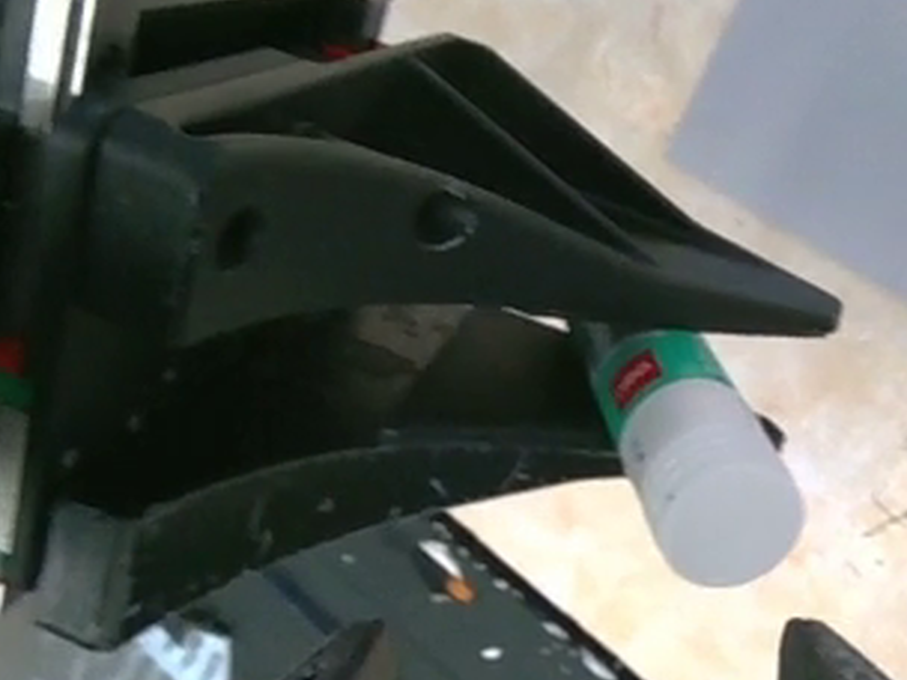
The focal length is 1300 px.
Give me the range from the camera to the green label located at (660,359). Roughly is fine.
Roughly 19 centimetres from the viewpoint.

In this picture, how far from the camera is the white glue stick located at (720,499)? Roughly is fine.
About 17 centimetres from the camera.

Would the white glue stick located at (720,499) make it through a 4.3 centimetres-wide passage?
yes

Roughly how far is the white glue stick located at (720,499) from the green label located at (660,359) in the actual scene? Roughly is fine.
Roughly 3 centimetres in a straight line.

